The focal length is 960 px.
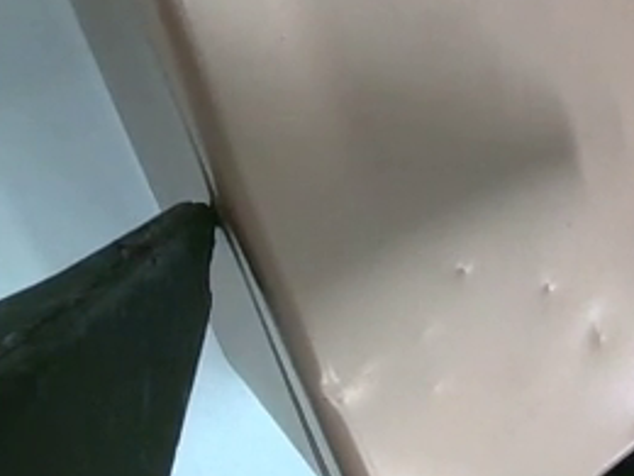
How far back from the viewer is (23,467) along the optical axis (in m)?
0.097

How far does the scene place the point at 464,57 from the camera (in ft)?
0.461

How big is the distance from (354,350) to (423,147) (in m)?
0.033

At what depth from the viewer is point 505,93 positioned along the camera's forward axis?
14.6 centimetres

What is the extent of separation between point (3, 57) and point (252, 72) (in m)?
0.070

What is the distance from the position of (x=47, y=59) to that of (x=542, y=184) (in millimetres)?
93

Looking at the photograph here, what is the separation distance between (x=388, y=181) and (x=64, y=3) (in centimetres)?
7.5

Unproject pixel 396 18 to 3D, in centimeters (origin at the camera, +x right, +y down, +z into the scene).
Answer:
(1.1, -3.1, 13.3)

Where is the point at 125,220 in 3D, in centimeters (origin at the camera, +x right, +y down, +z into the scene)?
(-3.7, -0.4, 19.9)

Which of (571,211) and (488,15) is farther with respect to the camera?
(571,211)

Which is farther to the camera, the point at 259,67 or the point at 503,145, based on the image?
the point at 503,145

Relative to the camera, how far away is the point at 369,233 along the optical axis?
5.68 inches

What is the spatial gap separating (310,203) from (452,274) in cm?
3.0

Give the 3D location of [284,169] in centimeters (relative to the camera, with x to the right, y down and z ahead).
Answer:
(-0.4, -1.0, 13.4)

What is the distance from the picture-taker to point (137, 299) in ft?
0.408

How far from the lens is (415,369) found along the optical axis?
6.19 inches

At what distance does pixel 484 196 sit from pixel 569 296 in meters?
0.030

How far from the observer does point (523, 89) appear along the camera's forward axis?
14.8 cm

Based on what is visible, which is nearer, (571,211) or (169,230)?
(169,230)

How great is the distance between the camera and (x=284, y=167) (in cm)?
13.4

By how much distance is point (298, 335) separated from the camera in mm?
146
